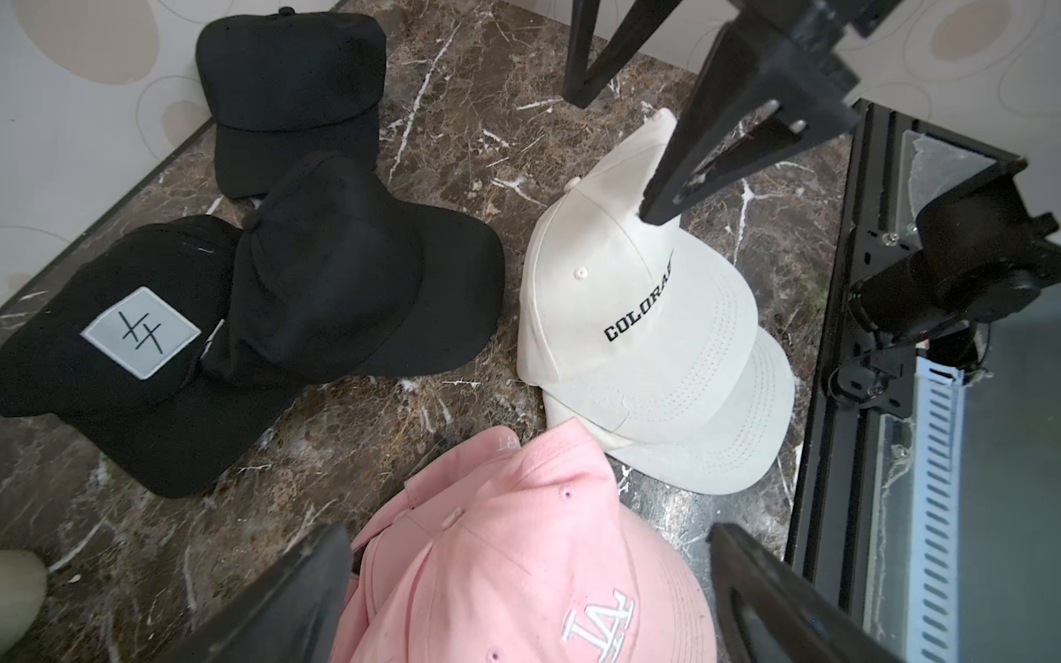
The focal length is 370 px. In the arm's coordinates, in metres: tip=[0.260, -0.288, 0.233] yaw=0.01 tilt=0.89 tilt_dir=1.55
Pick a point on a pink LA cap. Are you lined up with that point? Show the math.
Pink LA cap: pixel (514, 567)
Spot straight below the gripper: (518, 523)
Gap right in the picture ≈ -0.001 m
Gap up in the picture ≈ -0.017 m
Picture right, in the arm's axes = (cos(yaw), sin(yaw)) = (cos(0.01), sin(0.01)) = (1.000, 0.010)
Picture up, in the arm's axes = (-sin(yaw), cos(yaw)) = (-0.010, 1.000)
Move = gap right × picture right + gap up × picture up = -0.001 × (1.000, 0.010) + (-0.017) × (-0.010, 1.000) = (-0.001, -0.017) m
New position = tip + move = (0.260, -0.288) + (-0.001, -0.017) = (0.259, -0.305) m
Distance to move = √((-0.001)² + (-0.017)²) = 0.017 m
Lined up (within 0.02 m)? 0.017 < 0.02, so yes
